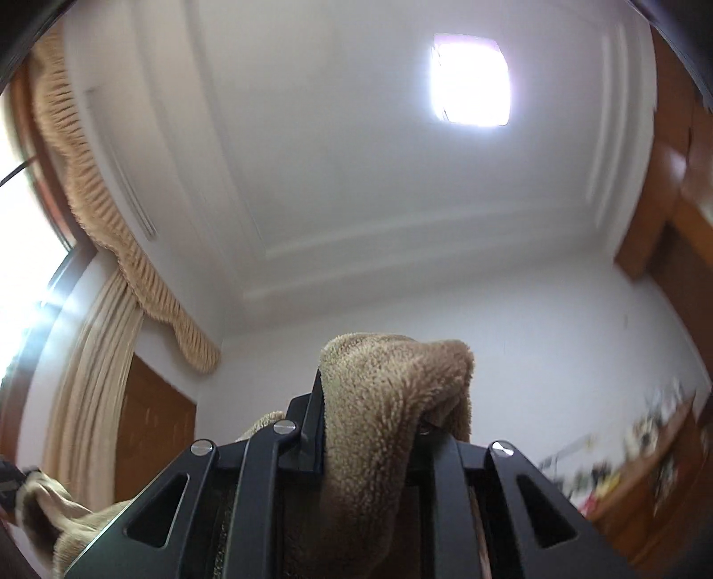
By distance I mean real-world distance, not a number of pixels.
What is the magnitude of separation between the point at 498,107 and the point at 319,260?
1848 mm

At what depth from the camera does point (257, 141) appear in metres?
1.352

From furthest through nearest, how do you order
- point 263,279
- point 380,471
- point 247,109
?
point 263,279, point 247,109, point 380,471

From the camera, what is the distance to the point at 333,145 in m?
1.484

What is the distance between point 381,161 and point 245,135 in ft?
2.889

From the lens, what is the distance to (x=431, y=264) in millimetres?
2376

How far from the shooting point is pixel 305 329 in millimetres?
2484

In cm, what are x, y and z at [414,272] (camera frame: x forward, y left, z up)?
(241.8, -56.7, 31.7)

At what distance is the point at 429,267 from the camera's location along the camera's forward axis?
239.1cm

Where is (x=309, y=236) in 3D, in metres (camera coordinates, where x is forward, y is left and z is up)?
(1.973, 0.308, 0.531)

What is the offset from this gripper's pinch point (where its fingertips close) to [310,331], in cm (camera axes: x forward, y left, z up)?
(232.8, 36.8, -17.5)

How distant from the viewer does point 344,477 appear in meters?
0.066

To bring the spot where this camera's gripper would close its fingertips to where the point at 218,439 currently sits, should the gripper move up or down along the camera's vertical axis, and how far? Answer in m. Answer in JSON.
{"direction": "down", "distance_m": 1.031}

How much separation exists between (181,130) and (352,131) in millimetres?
1042

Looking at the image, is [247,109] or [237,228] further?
[237,228]

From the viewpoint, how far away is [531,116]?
1.392 m

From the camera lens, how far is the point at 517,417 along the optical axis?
5.266ft

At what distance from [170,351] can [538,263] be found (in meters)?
3.824

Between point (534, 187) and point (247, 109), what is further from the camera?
point (534, 187)

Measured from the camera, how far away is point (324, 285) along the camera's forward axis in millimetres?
2349

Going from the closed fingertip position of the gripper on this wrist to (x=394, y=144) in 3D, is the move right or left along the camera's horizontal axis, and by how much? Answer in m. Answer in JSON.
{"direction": "right", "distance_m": 0.277}

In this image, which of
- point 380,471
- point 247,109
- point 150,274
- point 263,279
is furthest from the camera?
point 263,279

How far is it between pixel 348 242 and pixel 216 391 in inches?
68.06

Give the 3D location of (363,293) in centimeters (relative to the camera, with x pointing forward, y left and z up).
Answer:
(249.3, -11.1, 13.4)

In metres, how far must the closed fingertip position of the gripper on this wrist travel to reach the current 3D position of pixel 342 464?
0.062

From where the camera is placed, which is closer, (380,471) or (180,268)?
(380,471)

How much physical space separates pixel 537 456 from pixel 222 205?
2.758 metres
